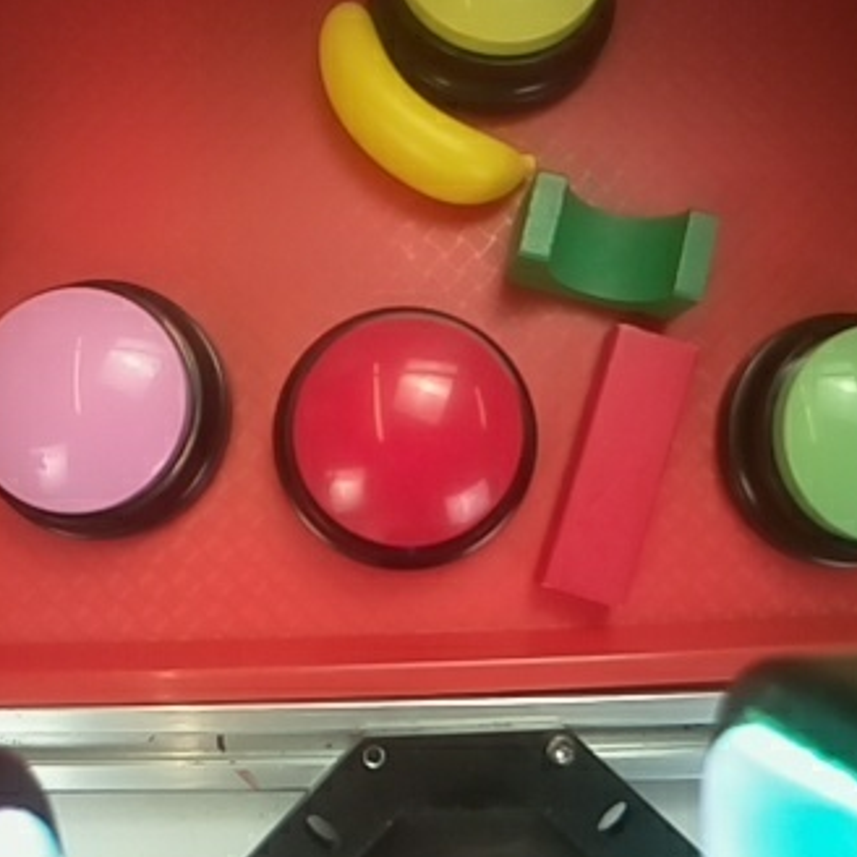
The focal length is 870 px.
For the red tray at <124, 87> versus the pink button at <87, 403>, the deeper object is the red tray.
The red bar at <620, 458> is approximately 0.029 m in width.
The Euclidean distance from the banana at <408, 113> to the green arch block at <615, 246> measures 0.081 m.
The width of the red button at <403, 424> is 0.082 m.
